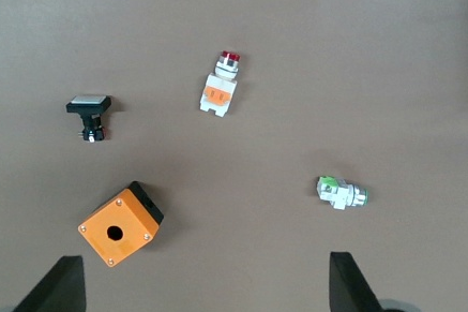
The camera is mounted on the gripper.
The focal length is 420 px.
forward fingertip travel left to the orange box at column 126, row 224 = 364 mm.
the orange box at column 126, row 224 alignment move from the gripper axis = 132 mm left; 123 mm down.
